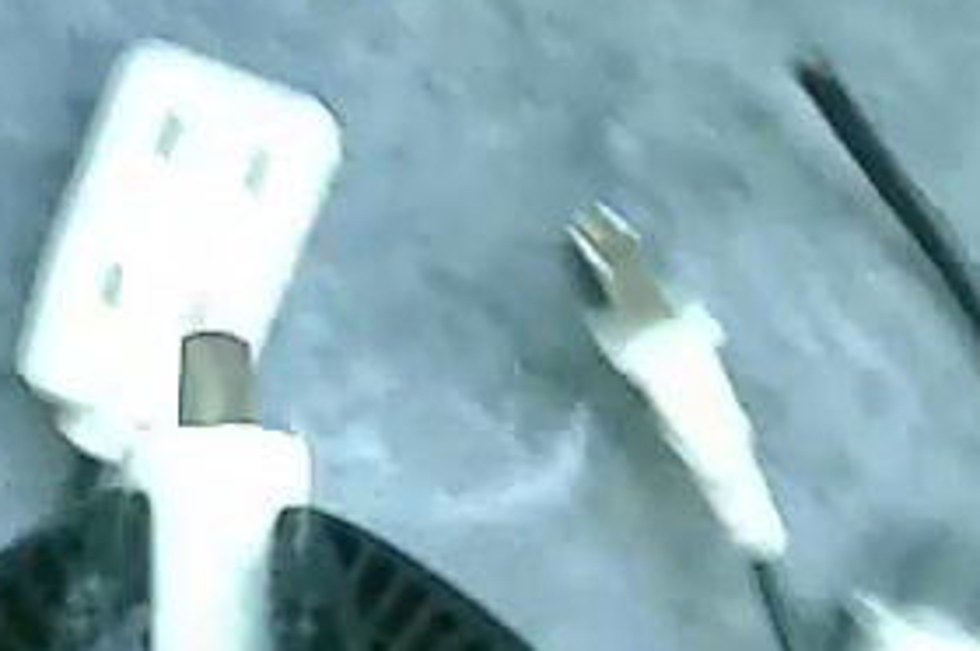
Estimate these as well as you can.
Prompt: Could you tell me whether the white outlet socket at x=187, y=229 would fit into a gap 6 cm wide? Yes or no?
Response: Yes.

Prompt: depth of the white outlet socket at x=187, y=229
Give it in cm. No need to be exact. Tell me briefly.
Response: 21 cm or so.

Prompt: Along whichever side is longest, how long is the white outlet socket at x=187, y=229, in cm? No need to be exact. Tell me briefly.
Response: Approximately 5 cm.

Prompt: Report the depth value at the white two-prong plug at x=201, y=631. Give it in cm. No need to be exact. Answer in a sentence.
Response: I'd estimate 13 cm.

